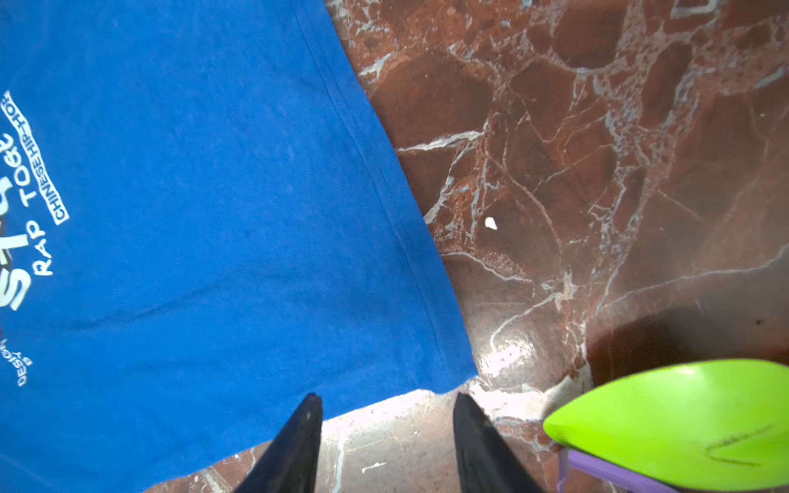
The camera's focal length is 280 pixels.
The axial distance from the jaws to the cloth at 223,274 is 4 in.
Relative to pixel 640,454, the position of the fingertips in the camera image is higher.
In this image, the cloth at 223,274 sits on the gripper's left.
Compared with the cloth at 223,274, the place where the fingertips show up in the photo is lower.
